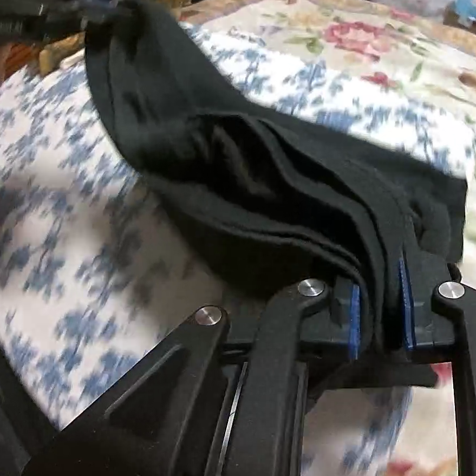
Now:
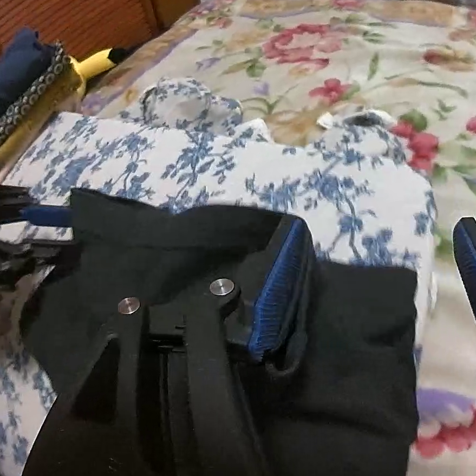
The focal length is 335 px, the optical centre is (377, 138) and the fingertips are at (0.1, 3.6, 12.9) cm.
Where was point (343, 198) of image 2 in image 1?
[420, 126]
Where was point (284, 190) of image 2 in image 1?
[380, 112]
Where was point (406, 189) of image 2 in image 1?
[460, 133]
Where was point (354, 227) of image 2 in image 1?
[426, 142]
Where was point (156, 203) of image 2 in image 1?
[275, 97]
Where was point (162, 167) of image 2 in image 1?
[281, 76]
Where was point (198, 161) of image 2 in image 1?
[313, 80]
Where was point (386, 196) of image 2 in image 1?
[447, 133]
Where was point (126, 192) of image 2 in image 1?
[248, 85]
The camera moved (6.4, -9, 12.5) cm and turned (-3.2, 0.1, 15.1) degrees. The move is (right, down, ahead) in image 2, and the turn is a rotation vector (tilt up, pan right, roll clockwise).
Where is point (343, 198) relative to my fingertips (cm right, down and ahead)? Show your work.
In image 1: (420, 126)
Lens distortion: small
Corrected for the turn = (420, 126) rotated by (3.2, -0.1, -15.1) degrees = (413, 97)
Shift in y = 97 - 198 = -101 px
Pixels from centre = 97 - 138 = -41 px
Depth = (focal length × move down - pixels from centre × move ahead) / shift = (335 × (-9) - (-41) × 12.5) / (-101) = (-3015 - (-512.5)) / (-101) = -2502.5 / (-101) = 24.8 cm
Right of the camera = (x - centre x) × depth / focal length = (343 - 377) × 24.8 / 335 = -2.5 cm
Down from the camera = (y - centre y) × depth / focal length = (198 - 138) × 24.8 / 335 = 4.4 cm
From the fingertips = (right, down, depth) - fingertips = (-2.5, 4.4, 24.8) - (0.1, 3.6, 12.9) = (-2.6, 0.8, 11.9) cm
Between the fingers? no
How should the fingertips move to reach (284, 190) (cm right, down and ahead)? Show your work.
In image 1: (380, 112)
Lens distortion: small
Corrected for the turn = (380, 112) rotated by (3.2, -0.1, -15.1) degrees = (370, 93)
Shift in y = 93 - 190 = -97 px
Pixels from centre = 93 - 138 = -45 px
Depth = (focal length × move down - pixels from centre × move ahead) / shift = (335 × (-9) - (-45) × 12.5) / (-97) = (-3015 - (-562.5)) / (-97) = -2452.5 / (-97) = 25.3 cm
Right of the camera ≈ -7.4 cm
Down from the camera ≈ 4.1 cm
From the fingertips = (right, down, depth) - fingertips = (-7.4, 4.1, 25.3) - (0.1, 3.6, 12.9) = (-7.5, 0.5, 12.4) cm
Between the fingers? no
